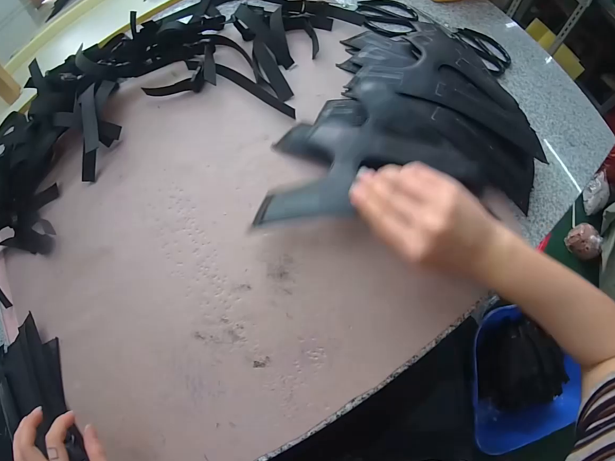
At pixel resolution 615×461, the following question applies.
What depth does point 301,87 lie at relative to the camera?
39.7cm

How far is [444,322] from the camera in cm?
32.1

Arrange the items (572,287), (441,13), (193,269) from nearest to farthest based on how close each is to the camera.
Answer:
1. (572,287)
2. (193,269)
3. (441,13)

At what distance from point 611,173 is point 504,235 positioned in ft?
4.92

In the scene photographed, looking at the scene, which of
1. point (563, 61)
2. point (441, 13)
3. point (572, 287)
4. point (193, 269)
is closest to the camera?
point (572, 287)

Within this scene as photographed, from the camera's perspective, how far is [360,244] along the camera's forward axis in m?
0.34

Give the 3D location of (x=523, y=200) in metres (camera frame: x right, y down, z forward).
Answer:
(0.265, -0.040, 0.335)

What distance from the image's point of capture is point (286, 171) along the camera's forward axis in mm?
360

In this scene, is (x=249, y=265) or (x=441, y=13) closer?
(x=249, y=265)

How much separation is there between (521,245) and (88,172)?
497 mm

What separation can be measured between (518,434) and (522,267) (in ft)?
3.22

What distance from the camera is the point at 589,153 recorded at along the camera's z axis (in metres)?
0.38

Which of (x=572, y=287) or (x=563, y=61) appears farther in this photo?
(x=563, y=61)

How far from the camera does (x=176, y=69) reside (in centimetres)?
39.4

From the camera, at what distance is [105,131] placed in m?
0.35

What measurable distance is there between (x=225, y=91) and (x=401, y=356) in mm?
390

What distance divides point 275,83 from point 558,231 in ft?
4.32

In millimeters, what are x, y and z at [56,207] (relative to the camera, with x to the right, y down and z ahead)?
(-348, -36, 350)

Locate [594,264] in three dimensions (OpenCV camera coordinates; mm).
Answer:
(1262, 131, 1006)

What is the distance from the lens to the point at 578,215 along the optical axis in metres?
1.11

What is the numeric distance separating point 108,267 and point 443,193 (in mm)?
362

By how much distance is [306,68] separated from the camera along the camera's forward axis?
0.41m

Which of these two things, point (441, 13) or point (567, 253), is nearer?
point (441, 13)
